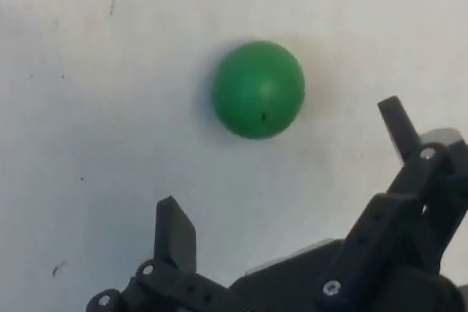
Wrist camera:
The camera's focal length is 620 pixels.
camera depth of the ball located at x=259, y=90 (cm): 27.8
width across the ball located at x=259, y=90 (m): 0.043
